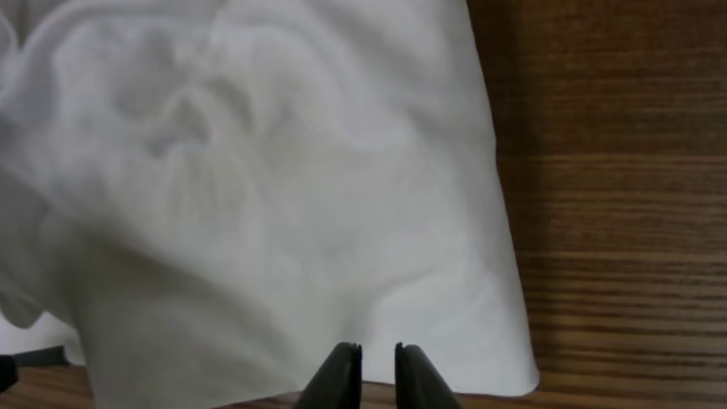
- Who's farther from the camera here, the point at [636, 66] or the point at [202, 156]?
- The point at [202, 156].
- Range to the point at [630, 404]?
- Approx. 16 centimetres.
- I'd like the distance from the camera to the point at [172, 253].
- Approx. 20 centimetres.
- How far is it from the point at [630, 404] over to the point at [44, 329]?
- Approx. 29 centimetres.
- Distance from the point at [665, 15] to the point at [202, 156]?
- Approx. 18 centimetres.
